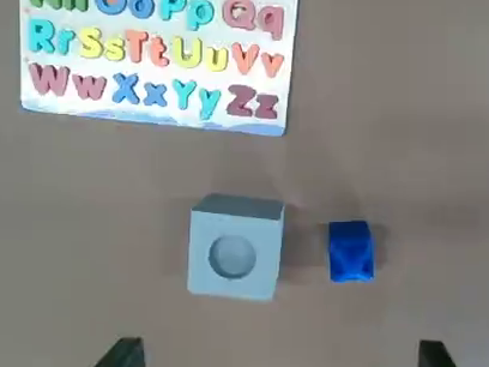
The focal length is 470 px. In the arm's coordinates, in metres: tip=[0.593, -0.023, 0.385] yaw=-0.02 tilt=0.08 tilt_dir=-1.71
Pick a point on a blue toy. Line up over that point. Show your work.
Blue toy: at (350, 240)
Going straight down, the gripper lands at: (310, 172)
Offset right in the picture ~ 0.044 m
Offset up in the picture ~ -0.064 m
Picture right, in the arm's axes = (cos(yaw), sin(yaw)) = (cos(-0.02), sin(-0.02)) = (1.000, -0.020)
Picture up, in the arm's axes = (-sin(yaw), cos(yaw)) = (0.020, 1.000)
Move = offset right * picture right + offset up * picture up = 0.044 * (1.000, -0.020) + (-0.064) * (0.020, 1.000) = (0.043, -0.065) m
Goal = tip + move = (0.593, -0.023) + (0.043, -0.065) = (0.636, -0.088) m
Length of the move = sqrt(0.043**2 + (-0.065)**2) = 0.078 m
Lined up before the move (within 0.02 m)? 0.078 >= 0.02, so no
